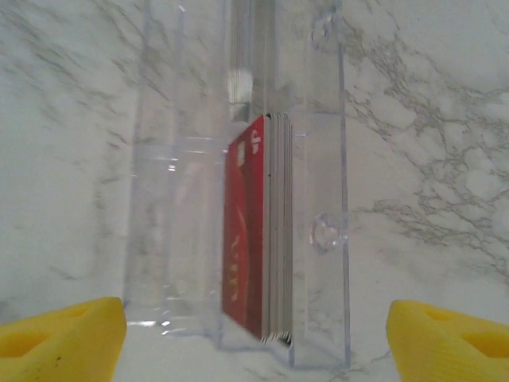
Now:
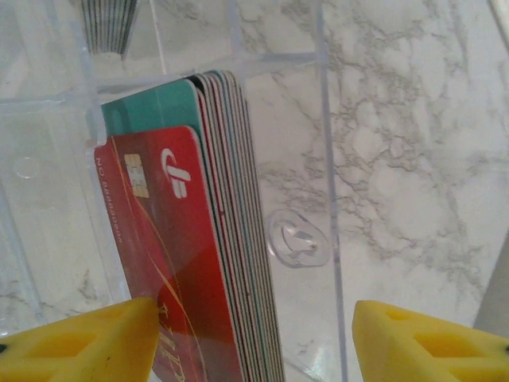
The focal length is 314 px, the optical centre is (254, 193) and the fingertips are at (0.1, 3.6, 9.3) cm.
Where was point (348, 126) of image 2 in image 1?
[458, 170]
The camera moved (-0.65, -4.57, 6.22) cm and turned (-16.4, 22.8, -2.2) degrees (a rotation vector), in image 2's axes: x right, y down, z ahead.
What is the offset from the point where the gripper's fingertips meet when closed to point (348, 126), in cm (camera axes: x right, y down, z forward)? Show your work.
Match in image 1: (458, 170)
Lens distortion: small
Without the rotation = (458, 170) rotated by (16.4, -22.8, 2.2) degrees = (318, 90)
Disparity in y = 90 - 126 = -36 px
Pixels from centre = 90 - 193 = -103 px
Depth = (focal length × move down - pixels from centre × move ahead) / disparity = (314 × (-4.57) - (-103) × 6.22) / (-36) = (-1434.98 - (-640.66)) / (-36) = -794.32 / (-36) = 22.1 cm
Right of the camera = (x - centre x) × depth / focal length = (348 - 254) × 22.1 / 314 = 6.6 cm
Down from the camera = (y - centre y) × depth / focal length = (126 - 193) × 22.1 / 314 = -4.7 cm
Offset = (right, down, depth) - fingertips = (6.6, -4.7, 22.1) - (0.1, 3.6, 9.3) = (6.5, -8.3, 12.8) cm
If I closed now, would that point be between the fingertips? no
